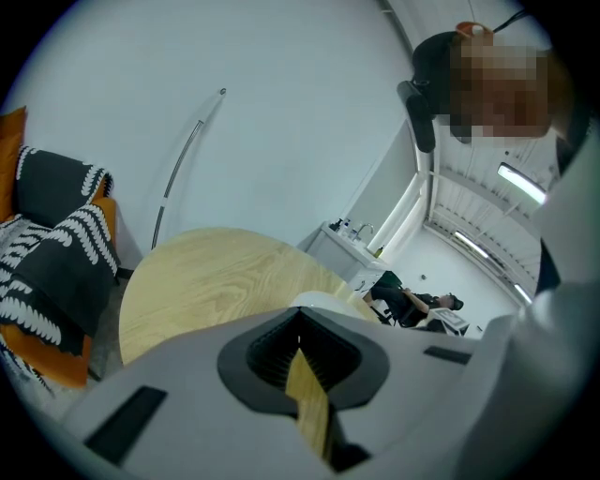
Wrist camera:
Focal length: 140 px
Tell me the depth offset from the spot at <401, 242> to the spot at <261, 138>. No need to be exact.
-2.9 meters.

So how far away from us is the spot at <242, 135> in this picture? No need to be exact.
0.5 meters.

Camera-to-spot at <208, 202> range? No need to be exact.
0.6 meters.

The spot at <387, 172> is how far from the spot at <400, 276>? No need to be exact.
4.1 meters.

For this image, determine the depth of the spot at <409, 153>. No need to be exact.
1.5 meters.

